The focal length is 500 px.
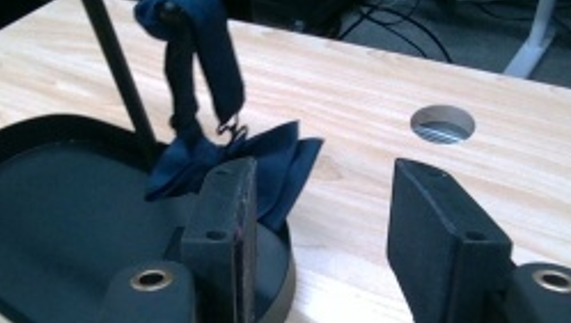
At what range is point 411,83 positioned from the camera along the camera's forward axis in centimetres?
44.2

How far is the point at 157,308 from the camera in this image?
0.208 ft

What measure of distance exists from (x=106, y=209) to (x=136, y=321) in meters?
0.33

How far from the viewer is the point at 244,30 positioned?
1.799 ft

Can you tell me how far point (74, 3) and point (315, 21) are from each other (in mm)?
1144

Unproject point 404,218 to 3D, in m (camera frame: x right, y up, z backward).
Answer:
(0.023, -0.011, -0.097)

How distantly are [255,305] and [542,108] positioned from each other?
0.28 meters

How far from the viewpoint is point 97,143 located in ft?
1.38

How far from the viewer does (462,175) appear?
35.4 cm

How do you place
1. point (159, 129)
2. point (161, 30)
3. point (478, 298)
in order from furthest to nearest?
point (159, 129)
point (161, 30)
point (478, 298)

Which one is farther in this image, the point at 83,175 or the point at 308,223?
the point at 83,175

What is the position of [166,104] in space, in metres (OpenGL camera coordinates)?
(-0.110, 0.053, -0.465)

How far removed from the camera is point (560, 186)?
33.6 cm

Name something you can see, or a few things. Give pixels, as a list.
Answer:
- navy bow tie (276,168)

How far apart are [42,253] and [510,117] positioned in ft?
1.19

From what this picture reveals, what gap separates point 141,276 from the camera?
0.07m

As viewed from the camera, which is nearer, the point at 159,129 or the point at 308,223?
the point at 308,223

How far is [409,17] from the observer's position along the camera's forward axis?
1790 mm
